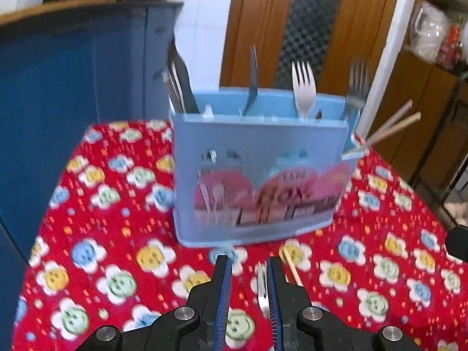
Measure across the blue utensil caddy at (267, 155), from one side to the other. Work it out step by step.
Real span ≈ 15.9 cm
Opposite edges: (265, 90), (270, 240)
Apparent span = √((270 − 265)² + (240 − 90)²) = 150 px
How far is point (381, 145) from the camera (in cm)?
122.7
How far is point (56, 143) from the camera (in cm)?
53.3
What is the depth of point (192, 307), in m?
0.084
